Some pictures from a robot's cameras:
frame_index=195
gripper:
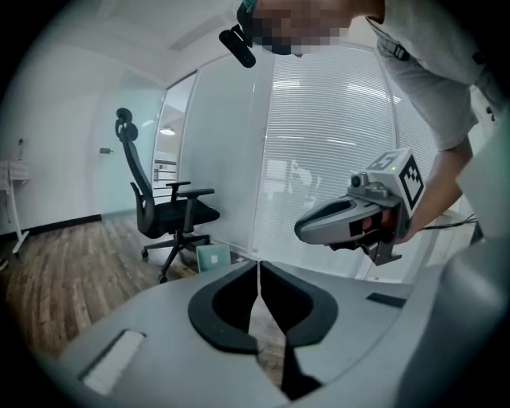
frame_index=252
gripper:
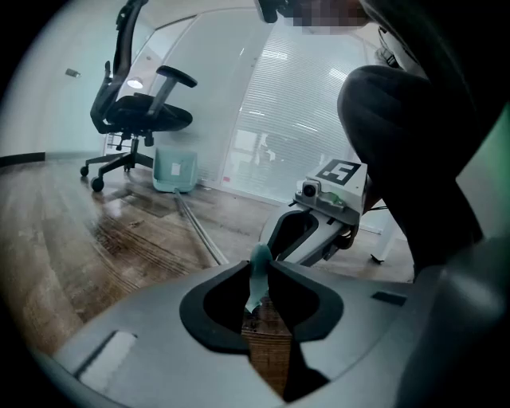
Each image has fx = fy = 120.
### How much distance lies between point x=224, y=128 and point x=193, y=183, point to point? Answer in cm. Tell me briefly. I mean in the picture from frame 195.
About 70.4cm, straight-line.

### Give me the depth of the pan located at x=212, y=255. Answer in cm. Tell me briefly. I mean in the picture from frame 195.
Approximately 83.7cm.

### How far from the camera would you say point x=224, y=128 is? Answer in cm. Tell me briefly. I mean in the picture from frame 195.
About 107.8cm from the camera.

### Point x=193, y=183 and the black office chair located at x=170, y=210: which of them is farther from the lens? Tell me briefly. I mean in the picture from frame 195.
point x=193, y=183

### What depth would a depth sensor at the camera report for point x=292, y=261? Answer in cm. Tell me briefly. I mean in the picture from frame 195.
Roughly 96.0cm.

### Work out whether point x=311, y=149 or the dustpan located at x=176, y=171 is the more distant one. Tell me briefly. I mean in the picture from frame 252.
Farther: point x=311, y=149

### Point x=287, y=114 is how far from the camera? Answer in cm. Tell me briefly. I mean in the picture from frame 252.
That's 78.3cm.

